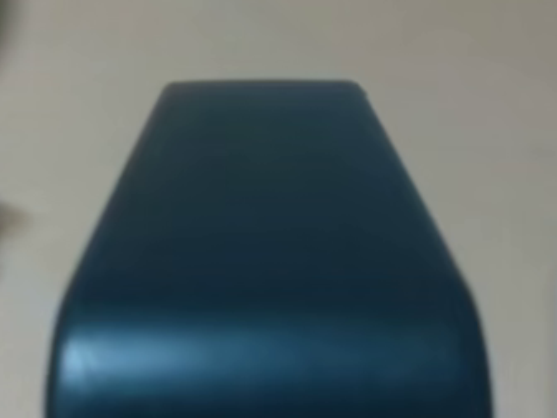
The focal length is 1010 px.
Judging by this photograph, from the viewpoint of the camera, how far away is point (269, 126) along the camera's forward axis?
126 millimetres

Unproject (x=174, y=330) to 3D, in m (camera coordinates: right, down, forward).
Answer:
(-0.008, 0.009, 0.077)

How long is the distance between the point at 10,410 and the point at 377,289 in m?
0.36

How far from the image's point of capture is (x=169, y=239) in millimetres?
89

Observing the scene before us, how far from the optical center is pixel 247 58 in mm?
440

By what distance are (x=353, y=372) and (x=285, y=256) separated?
0.01m

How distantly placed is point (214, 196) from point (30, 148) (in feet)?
1.14

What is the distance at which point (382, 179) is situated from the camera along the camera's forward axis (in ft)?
0.35

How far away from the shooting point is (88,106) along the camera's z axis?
1.425 ft

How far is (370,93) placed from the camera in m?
0.44

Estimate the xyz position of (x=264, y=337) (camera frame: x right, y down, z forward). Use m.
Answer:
(-0.001, 0.010, 0.077)

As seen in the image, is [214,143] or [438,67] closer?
[214,143]

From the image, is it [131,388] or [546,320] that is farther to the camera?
[546,320]

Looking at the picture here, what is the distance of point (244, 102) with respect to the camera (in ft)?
0.45

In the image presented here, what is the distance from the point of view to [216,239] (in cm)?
8.9

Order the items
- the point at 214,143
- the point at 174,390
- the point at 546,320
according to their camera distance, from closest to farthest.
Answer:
the point at 174,390 < the point at 214,143 < the point at 546,320

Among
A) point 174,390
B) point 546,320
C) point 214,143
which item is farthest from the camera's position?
point 546,320

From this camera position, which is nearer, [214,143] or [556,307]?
[214,143]

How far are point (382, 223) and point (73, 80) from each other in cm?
36.2

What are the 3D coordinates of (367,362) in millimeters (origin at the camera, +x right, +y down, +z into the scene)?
(7, 12, 76)

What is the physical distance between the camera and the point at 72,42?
44.0 centimetres

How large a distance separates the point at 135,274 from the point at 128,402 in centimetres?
1.2
